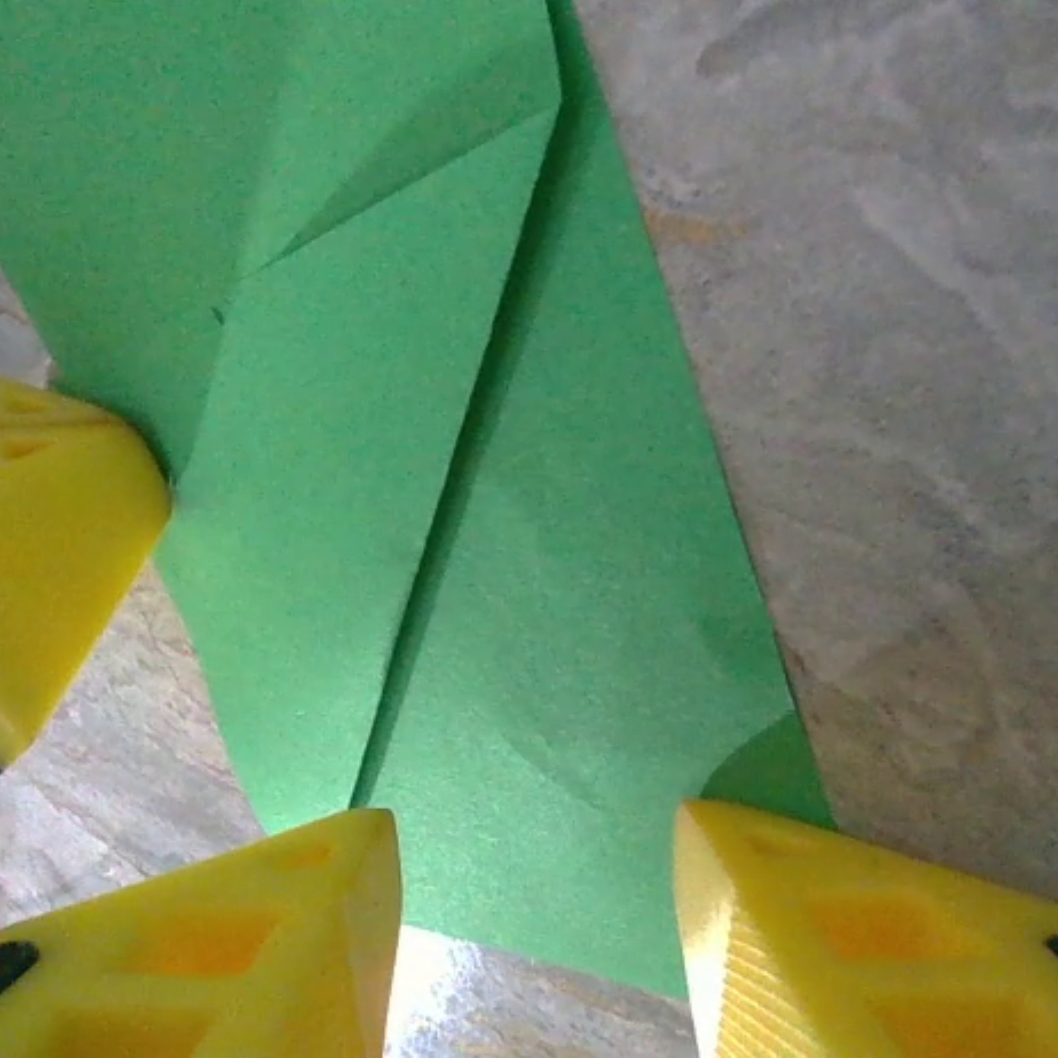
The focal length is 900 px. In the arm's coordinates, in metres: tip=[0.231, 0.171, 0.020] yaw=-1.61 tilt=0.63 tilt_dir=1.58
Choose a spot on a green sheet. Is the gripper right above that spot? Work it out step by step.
Green sheet: at (308, 211)
Where the gripper would land: (590, 794)
Offset right in the picture ≈ -0.031 m
Offset up in the picture ≈ 0.061 m
Picture right, in the arm's axes = (cos(yaw), sin(yaw)) = (cos(-1.61), sin(-1.61)) = (-0.039, -0.999)
Picture up, in the arm's axes = (-sin(yaw), cos(yaw)) = (0.999, -0.039)
Move = offset right · picture right + offset up · picture up = -0.031 · (-0.039, -0.999) + 0.061 · (0.999, -0.039) = (0.062, 0.029) m
Target = tip + move = (0.231, 0.171) + (0.062, 0.029) = (0.293, 0.200) m
Distance to move = √(0.062² + 0.029²) = 0.068 m
Lined up (within 0.02 m)? 0.068 ≥ 0.02, so no
